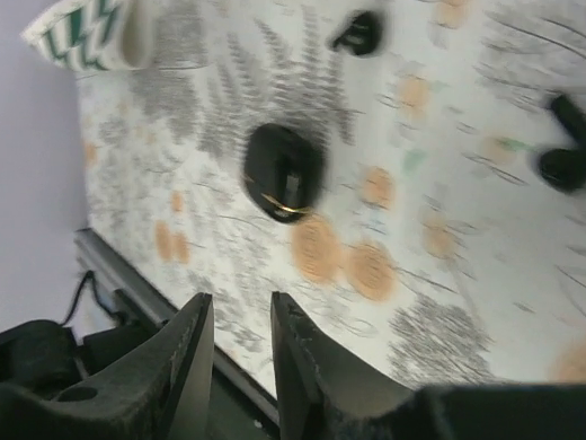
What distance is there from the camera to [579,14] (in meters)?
0.151

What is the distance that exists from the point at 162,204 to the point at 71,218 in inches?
14.88

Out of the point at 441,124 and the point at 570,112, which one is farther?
the point at 441,124

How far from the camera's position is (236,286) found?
0.337 m

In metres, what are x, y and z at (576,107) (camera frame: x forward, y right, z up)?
(0.154, 0.083, 0.033)

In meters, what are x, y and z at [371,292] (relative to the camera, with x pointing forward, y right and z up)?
(0.233, 0.036, -0.034)

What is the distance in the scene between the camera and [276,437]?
1.063ft

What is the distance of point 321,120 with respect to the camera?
244 millimetres

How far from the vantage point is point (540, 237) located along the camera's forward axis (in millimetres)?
167

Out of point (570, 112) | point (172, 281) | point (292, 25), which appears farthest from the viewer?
point (172, 281)

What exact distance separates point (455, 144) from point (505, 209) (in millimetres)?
30

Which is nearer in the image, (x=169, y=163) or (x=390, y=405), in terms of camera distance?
(x=390, y=405)

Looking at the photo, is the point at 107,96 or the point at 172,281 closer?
the point at 172,281

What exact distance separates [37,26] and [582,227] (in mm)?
616

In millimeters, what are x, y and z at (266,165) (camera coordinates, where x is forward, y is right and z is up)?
(247, -14, 27)

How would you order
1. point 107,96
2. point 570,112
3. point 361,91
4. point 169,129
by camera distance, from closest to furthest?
point 570,112 → point 361,91 → point 169,129 → point 107,96

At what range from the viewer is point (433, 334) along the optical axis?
0.208 metres

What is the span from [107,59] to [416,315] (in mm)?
346

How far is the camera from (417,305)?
21.2 centimetres

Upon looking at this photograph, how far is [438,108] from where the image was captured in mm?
191

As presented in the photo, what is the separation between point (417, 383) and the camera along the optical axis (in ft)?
0.715

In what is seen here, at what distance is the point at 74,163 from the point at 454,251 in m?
0.651
